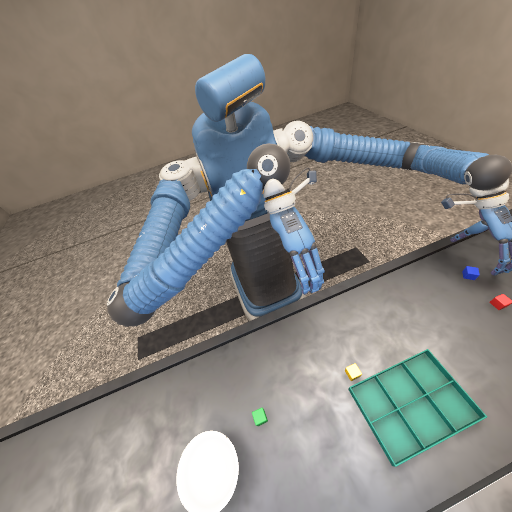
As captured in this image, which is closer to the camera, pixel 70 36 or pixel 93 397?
pixel 93 397

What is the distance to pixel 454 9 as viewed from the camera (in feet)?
6.97

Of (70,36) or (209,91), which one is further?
(70,36)

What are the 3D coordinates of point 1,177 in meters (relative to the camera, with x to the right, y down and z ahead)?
(-3.140, -0.968, 2.910)

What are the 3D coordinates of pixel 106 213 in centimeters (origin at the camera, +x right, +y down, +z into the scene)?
(-180.3, -51.3, 284.5)

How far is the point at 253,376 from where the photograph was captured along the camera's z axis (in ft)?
2.06

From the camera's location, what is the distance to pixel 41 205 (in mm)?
3248

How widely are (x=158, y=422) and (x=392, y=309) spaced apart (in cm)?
69.8

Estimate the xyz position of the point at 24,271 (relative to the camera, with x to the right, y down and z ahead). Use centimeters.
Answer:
(-235.4, 15.8, 239.9)

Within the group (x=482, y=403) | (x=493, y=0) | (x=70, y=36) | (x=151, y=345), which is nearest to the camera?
(x=482, y=403)

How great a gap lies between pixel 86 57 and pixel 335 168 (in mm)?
2896

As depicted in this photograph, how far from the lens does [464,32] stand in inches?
83.46

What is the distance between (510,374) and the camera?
1.775 ft

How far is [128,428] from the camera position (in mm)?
597

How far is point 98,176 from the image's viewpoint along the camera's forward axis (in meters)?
3.28

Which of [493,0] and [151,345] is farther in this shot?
[493,0]

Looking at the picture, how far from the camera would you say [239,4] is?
2.60m

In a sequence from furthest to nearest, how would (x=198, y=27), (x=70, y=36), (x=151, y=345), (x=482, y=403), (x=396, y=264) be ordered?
1. (x=198, y=27)
2. (x=70, y=36)
3. (x=151, y=345)
4. (x=396, y=264)
5. (x=482, y=403)

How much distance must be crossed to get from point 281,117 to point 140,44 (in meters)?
1.95

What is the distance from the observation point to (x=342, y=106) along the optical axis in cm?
371.7

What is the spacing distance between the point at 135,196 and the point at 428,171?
10.032 feet

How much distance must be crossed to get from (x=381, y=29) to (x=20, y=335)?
15.970ft

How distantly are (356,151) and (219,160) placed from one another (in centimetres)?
55.9
